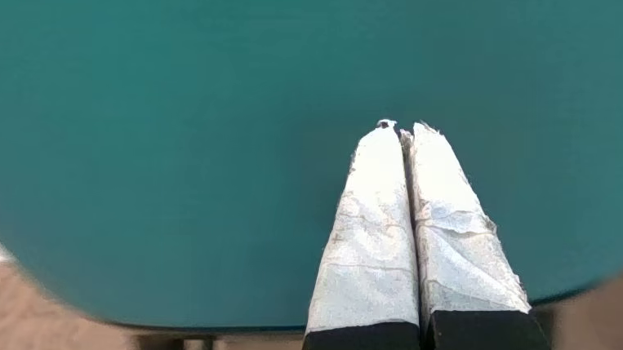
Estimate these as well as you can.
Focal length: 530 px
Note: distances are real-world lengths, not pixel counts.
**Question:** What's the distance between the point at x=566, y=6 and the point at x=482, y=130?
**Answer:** 0.048 m.

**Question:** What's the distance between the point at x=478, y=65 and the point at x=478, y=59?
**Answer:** 0.002 m.

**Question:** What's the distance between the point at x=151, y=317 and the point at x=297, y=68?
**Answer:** 0.171 m.

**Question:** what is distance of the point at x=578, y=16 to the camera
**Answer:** 0.143 m.

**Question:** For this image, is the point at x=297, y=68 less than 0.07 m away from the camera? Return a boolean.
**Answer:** False

